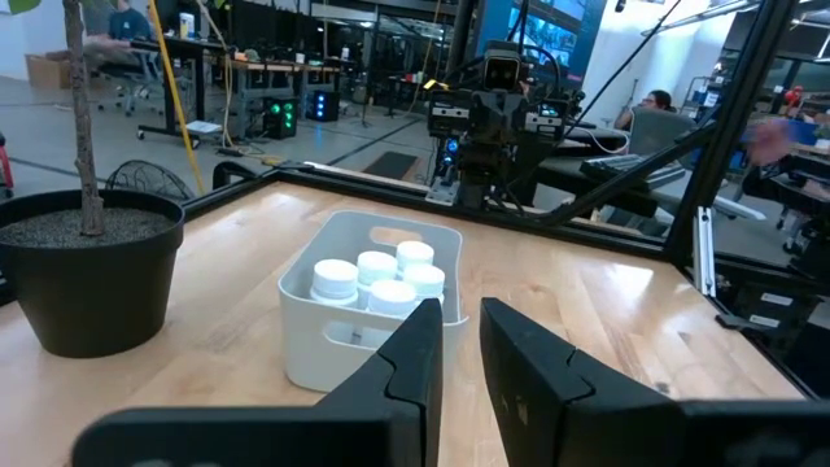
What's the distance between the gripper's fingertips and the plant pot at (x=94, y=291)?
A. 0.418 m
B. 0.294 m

B

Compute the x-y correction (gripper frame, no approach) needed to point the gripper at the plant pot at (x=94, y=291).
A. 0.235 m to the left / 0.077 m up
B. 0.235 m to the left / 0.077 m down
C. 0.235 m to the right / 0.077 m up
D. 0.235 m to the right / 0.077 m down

B

